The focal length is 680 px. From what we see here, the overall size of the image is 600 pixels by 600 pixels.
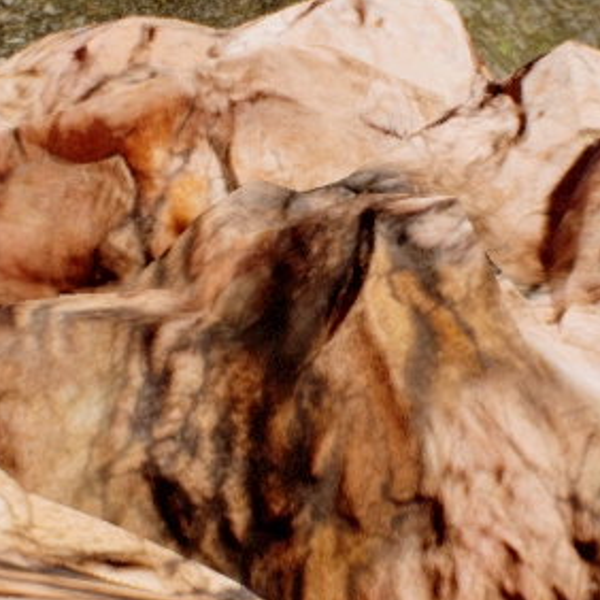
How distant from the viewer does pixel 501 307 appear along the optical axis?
653 cm

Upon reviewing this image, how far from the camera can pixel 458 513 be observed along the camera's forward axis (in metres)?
6.16

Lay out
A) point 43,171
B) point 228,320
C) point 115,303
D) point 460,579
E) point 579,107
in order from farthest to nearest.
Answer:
point 579,107 > point 43,171 > point 115,303 > point 228,320 > point 460,579

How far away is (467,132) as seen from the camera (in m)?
11.3

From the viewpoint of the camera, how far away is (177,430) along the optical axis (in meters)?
7.09

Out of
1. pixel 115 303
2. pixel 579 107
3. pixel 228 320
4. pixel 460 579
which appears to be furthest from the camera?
pixel 579 107

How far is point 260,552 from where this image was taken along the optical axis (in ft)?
22.0

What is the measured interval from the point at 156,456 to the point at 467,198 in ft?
18.9

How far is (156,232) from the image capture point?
9.16m

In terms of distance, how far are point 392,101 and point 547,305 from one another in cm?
521

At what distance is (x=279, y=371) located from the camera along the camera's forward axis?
6.95 metres

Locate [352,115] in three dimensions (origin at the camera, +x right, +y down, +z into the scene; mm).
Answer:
(857, -3033, 10766)

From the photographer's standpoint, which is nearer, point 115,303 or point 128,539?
point 128,539

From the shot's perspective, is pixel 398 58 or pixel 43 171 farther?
pixel 398 58

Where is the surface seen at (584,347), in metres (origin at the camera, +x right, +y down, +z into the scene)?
(2.92, 0.46, 7.00)

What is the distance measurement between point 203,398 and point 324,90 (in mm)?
5569

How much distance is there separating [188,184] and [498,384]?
5142mm

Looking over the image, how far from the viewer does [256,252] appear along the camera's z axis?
7930 millimetres

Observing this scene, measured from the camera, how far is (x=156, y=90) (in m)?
9.21

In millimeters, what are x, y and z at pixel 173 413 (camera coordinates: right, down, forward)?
(-1250, 1082, 7127)

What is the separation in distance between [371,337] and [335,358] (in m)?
0.41

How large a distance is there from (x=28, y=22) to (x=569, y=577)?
45.3 m

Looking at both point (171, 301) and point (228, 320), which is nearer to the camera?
point (228, 320)
